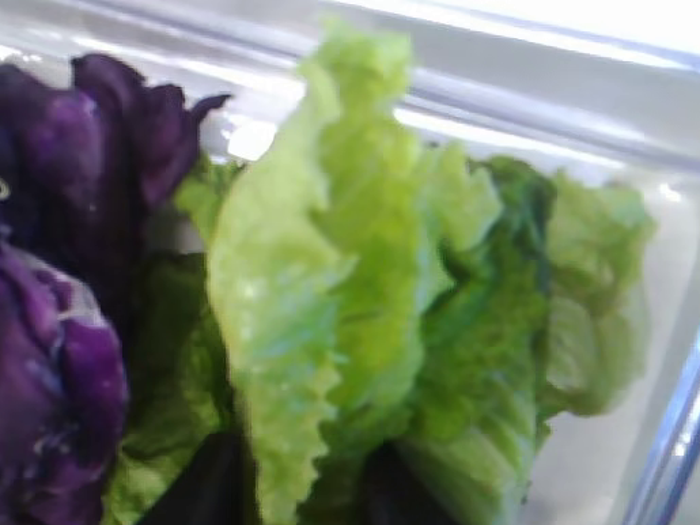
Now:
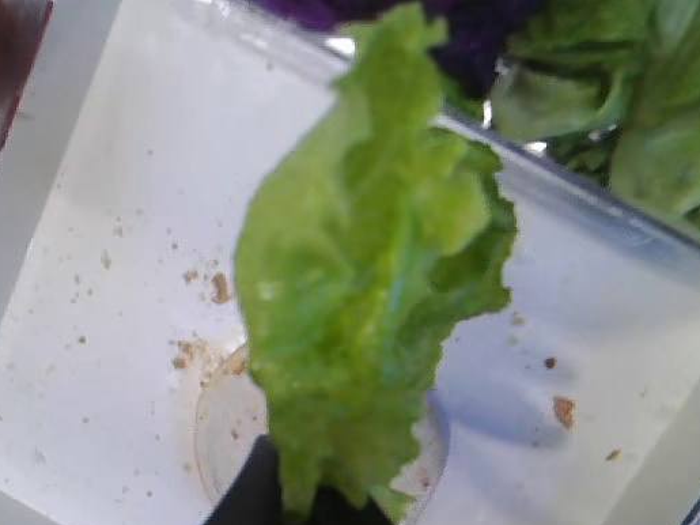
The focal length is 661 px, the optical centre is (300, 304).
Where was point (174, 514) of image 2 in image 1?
out of view
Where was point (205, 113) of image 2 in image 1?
out of view
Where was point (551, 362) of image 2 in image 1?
out of view
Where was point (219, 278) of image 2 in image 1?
out of view
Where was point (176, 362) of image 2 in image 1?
out of view
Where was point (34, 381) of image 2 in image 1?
out of view
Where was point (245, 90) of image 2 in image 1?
out of view
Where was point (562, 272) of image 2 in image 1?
out of view
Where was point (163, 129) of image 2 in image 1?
out of view
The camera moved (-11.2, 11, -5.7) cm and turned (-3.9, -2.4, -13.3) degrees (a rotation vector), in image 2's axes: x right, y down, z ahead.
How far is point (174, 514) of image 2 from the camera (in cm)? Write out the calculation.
In image 1: out of view, so can't triangulate
Depth ≈ 26.5 cm
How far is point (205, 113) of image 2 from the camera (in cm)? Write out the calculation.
In image 1: out of view, so can't triangulate
Depth ≈ 23.8 cm
